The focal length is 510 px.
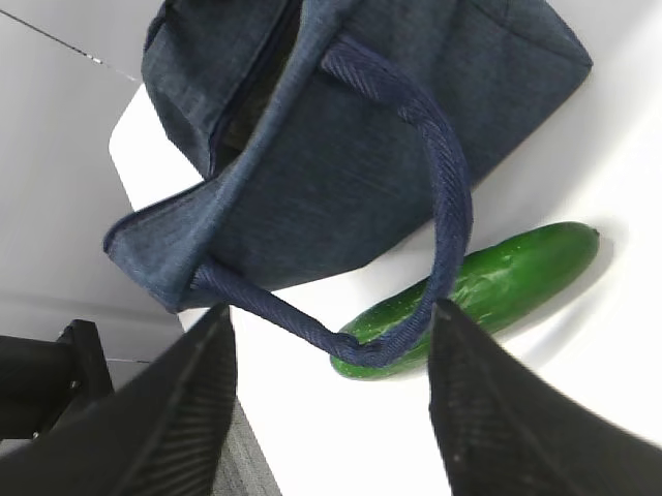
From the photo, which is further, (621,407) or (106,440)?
(621,407)

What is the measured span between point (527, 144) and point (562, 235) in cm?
8.3

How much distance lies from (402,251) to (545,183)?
0.106m

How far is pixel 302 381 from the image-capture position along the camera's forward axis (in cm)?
39.5

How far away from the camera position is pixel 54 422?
49.1cm

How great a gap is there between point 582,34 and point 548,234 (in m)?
0.143

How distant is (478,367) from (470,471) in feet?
0.061

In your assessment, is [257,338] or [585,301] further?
[257,338]

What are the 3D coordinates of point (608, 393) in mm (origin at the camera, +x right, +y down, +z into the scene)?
(137, 82, 255)

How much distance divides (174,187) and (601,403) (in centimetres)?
52.4

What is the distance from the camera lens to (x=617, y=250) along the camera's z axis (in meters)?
0.272

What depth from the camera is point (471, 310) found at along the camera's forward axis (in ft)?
0.899

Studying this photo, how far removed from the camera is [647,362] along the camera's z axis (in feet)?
0.813

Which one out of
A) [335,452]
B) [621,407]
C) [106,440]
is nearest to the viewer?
[106,440]

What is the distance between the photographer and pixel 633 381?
24.9 cm

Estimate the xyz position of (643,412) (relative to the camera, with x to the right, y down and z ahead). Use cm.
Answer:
(14.8, 8.7, 24.3)

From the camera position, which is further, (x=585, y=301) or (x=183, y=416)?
(x=585, y=301)

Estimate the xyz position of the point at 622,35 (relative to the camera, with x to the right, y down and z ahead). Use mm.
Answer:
(172, -115, 304)

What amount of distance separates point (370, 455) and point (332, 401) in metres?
0.048

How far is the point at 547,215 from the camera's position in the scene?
0.990 feet

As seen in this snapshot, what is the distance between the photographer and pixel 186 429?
0.083 metres

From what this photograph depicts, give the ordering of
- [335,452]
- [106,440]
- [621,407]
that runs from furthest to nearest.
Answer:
1. [335,452]
2. [621,407]
3. [106,440]

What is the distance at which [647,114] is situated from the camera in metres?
0.282
